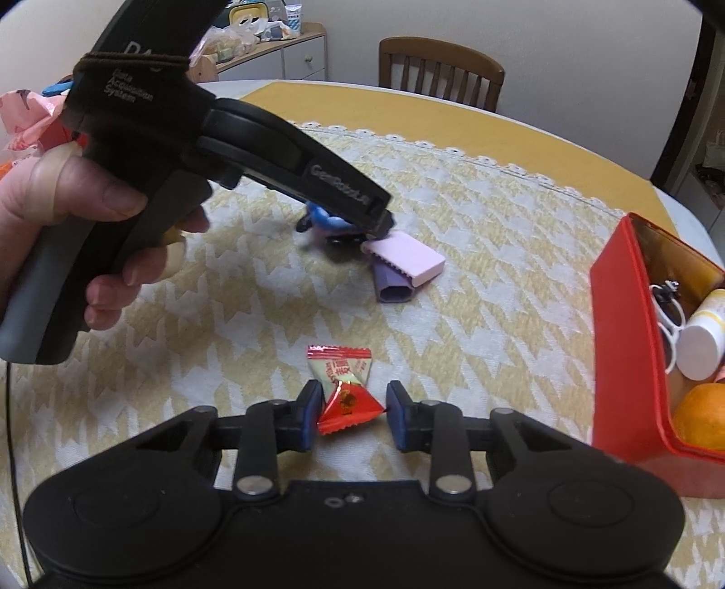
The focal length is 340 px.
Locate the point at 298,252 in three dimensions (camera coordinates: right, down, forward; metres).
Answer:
(-0.040, -0.040, 0.230)

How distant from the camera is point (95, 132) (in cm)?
7.3

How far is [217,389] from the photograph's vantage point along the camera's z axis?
6.62 inches

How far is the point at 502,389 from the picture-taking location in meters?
0.170

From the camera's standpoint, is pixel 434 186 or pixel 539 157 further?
pixel 539 157

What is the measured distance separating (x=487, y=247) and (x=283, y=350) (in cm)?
16.4

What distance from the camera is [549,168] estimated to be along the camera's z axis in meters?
0.322

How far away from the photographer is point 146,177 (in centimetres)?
9.4

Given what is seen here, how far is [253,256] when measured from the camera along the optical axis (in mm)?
228

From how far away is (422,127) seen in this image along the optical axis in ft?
1.182

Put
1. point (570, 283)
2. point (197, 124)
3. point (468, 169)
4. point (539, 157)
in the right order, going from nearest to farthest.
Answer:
1. point (197, 124)
2. point (570, 283)
3. point (468, 169)
4. point (539, 157)

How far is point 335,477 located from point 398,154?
0.977ft

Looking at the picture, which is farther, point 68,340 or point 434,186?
point 434,186

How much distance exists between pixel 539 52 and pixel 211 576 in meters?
1.226

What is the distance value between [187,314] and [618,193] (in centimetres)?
47.8

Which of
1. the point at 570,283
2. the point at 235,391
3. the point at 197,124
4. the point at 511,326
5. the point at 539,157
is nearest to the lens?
the point at 197,124

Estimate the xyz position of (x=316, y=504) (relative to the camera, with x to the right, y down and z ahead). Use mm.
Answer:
(-7, 34, 52)

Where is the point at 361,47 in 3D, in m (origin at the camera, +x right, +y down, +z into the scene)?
(0.019, -0.899, 0.903)

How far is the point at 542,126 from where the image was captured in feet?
2.938

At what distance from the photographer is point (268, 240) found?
237mm

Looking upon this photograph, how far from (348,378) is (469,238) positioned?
0.514ft

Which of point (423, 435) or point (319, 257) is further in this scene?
point (319, 257)

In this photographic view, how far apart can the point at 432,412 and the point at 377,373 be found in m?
0.079
